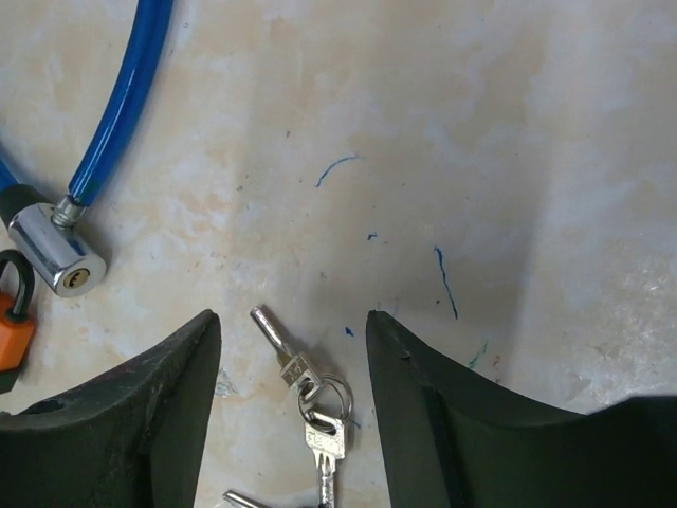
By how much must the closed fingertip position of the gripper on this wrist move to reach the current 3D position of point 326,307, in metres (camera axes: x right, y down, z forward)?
(0.010, -0.002, 0.021)

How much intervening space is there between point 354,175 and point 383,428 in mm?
84

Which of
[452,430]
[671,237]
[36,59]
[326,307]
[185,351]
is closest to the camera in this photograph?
[452,430]

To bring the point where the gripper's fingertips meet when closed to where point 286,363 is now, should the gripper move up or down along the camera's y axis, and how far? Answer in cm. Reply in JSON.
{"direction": "down", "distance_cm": 2.1}

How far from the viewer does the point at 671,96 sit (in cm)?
12.9

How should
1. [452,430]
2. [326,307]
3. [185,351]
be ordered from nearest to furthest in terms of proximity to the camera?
[452,430], [185,351], [326,307]

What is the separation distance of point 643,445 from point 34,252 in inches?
8.60

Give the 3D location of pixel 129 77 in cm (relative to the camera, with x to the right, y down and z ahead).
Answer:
(-8.5, -7.2, 18.1)

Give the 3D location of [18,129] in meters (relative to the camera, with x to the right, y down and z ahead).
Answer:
(-0.164, -0.064, 0.222)

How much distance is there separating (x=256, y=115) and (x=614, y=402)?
0.152 meters

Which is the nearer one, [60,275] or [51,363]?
[60,275]

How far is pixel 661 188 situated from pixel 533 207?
0.032 metres

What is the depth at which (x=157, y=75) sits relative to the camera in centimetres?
18.9

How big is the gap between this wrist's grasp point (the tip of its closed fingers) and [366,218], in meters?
0.043

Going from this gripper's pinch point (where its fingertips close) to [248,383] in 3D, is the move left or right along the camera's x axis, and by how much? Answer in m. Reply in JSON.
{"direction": "left", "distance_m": 0.023}

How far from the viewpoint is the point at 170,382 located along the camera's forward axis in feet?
0.296

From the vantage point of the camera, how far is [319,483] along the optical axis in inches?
6.88

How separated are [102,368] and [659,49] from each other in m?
0.244

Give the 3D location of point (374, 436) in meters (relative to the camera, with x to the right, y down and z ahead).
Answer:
(0.013, 0.066, 0.166)

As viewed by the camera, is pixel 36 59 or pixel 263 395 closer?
pixel 263 395

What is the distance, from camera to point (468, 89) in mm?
146

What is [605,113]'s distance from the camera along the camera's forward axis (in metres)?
0.134

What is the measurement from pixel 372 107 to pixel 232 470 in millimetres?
156

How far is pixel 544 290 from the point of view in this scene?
14.3cm

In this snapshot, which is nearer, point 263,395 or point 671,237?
point 671,237

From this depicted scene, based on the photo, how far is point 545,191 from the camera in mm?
141

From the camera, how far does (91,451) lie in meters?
0.055
